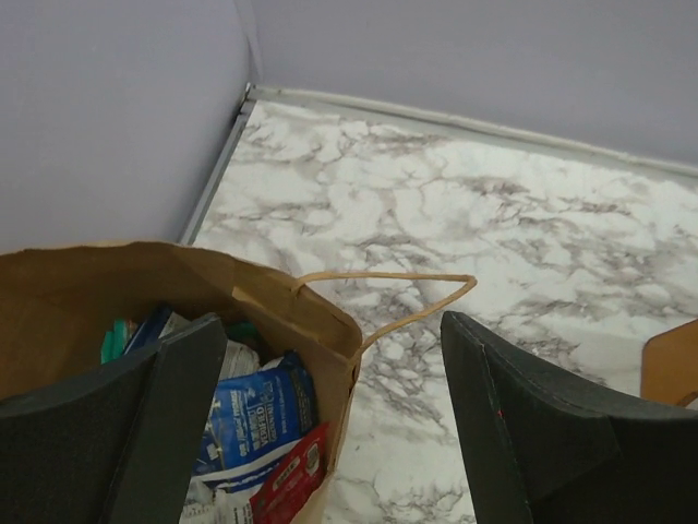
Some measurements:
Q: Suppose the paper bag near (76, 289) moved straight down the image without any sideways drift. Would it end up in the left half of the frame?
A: yes
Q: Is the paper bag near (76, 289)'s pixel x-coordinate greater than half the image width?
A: no
